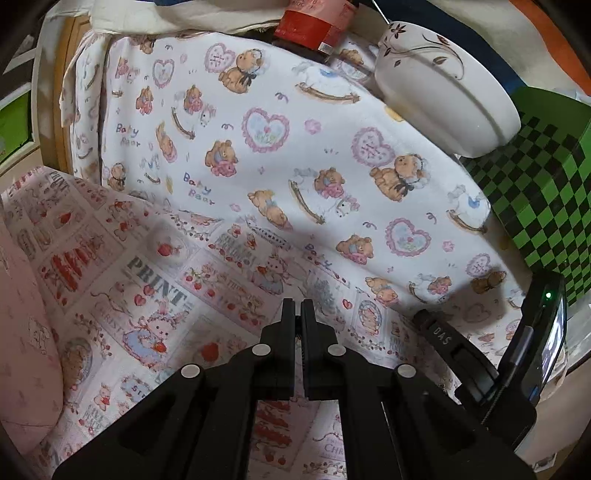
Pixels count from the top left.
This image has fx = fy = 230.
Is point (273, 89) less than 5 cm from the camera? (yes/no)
no
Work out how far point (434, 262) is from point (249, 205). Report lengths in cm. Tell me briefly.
The straight-line distance between point (434, 262) and point (249, 205) is 16.5 cm.
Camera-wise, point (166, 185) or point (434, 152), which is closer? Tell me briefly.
Between point (166, 185) and point (434, 152), the lens is nearest to point (434, 152).
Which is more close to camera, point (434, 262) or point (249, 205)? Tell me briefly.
Point (434, 262) and point (249, 205) differ in depth, and the closer of them is point (434, 262).
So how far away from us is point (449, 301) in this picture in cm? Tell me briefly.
The distance between the lens and point (449, 301) is 17.7 cm.
